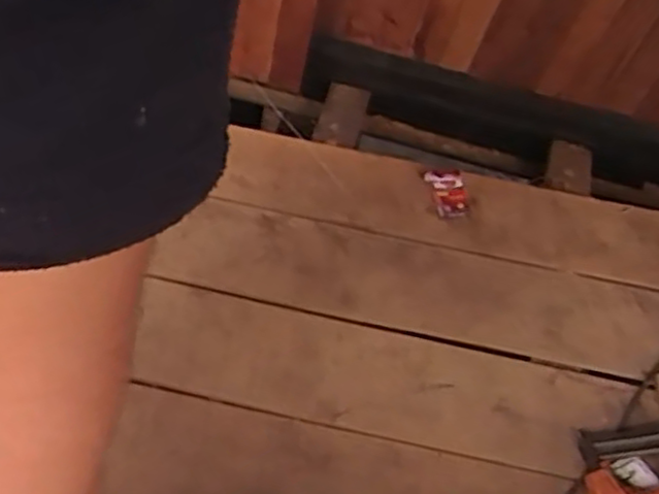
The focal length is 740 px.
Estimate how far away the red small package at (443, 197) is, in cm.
143.8
